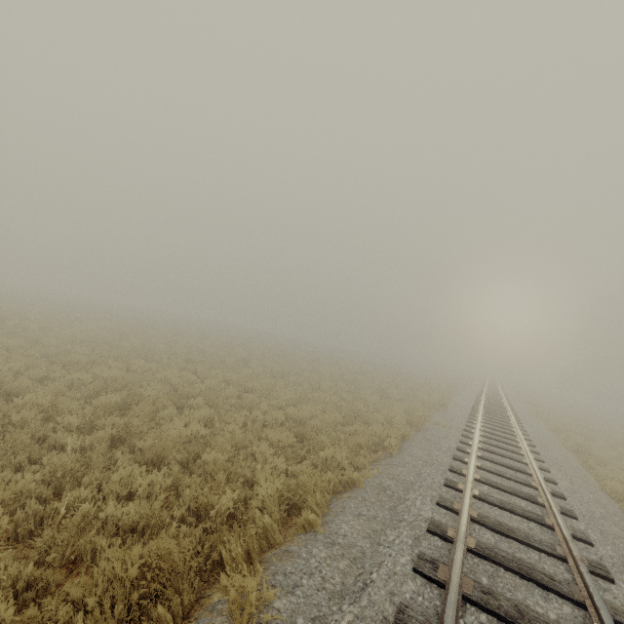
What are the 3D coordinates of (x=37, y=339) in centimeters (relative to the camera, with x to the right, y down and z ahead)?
(-1217, 123, 1384)

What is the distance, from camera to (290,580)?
3613mm

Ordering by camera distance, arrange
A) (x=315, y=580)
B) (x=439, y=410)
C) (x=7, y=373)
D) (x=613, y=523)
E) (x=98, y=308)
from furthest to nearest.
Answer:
(x=98, y=308), (x=439, y=410), (x=7, y=373), (x=613, y=523), (x=315, y=580)

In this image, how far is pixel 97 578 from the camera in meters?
3.25

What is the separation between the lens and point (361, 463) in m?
7.99

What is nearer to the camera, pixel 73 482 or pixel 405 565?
pixel 405 565

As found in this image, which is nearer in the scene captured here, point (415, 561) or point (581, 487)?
point (415, 561)

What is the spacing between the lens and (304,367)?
2311cm

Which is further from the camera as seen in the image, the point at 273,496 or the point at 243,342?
the point at 243,342

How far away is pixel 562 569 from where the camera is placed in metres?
4.67

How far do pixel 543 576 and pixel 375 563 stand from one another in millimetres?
2410

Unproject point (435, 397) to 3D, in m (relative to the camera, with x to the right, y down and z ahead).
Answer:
(8.17, 5.65, 20.66)

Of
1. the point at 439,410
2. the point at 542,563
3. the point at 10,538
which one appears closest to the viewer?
the point at 10,538

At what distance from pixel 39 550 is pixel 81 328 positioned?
17.8 metres

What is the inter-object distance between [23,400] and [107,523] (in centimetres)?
446

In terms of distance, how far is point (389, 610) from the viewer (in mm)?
3311

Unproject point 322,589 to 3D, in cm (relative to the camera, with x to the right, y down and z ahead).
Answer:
(12, 319, 359)

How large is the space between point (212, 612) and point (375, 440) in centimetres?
761

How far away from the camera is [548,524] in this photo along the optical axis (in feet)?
19.3

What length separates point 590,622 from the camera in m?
3.75

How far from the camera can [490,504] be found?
6.31 m

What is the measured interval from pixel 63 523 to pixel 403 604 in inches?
159
